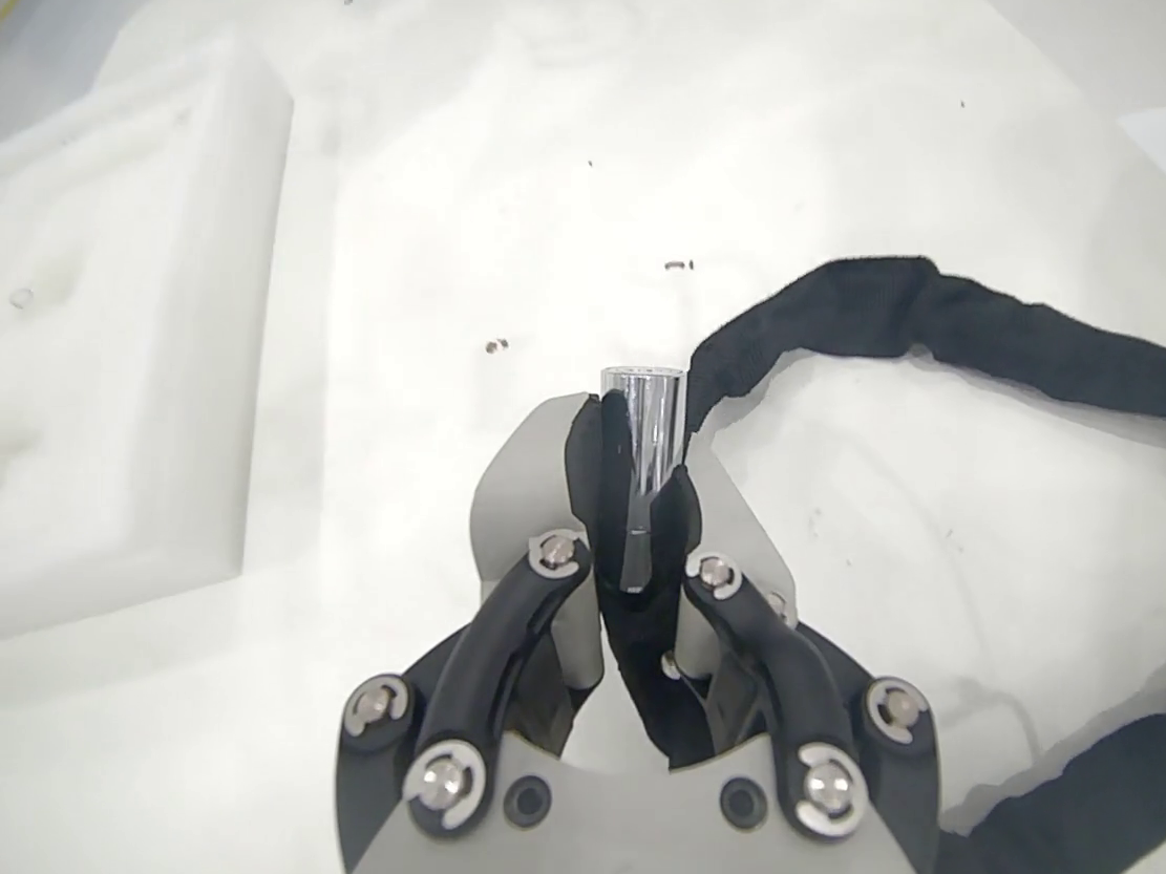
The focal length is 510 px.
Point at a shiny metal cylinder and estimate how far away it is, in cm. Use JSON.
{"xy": [651, 391], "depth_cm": 11.1}
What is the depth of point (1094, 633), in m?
0.133
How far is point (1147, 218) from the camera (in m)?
0.183
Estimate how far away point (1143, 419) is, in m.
0.154
